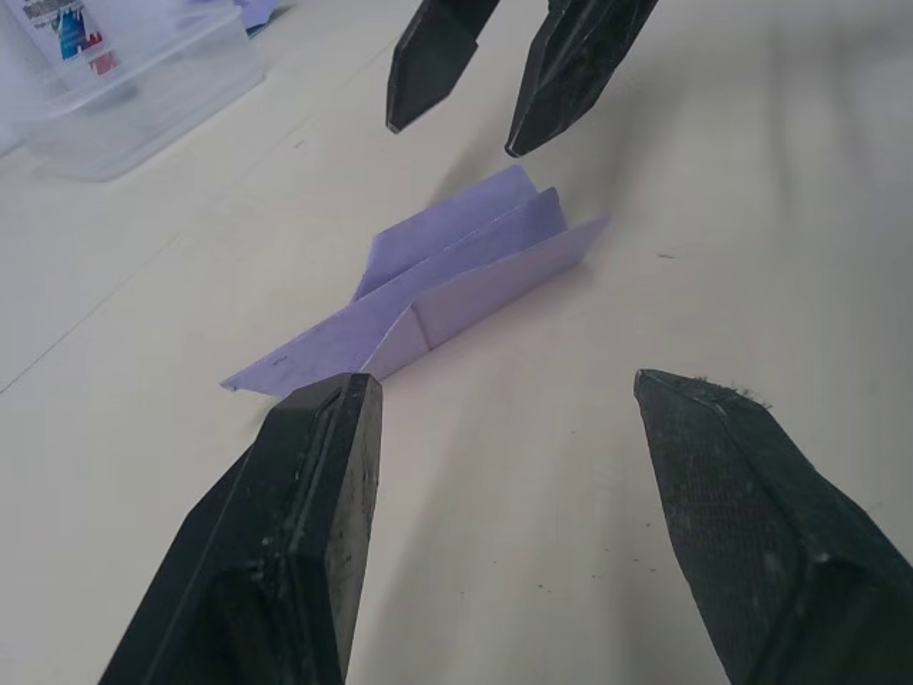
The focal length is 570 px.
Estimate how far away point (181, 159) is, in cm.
45.9
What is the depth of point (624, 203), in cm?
25.0
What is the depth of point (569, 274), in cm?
23.1
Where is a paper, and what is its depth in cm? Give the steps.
Position in the image: (464, 257)
Opposite edges: (244, 389), (558, 200)
Size in the image = √((558 - 244)² + (389 - 200)²) = 366 px
Physical size ≈ 13.6 cm
Depth = focal length × physical size / size in the image = 570 × 13.6 / 366 = 21.2 cm
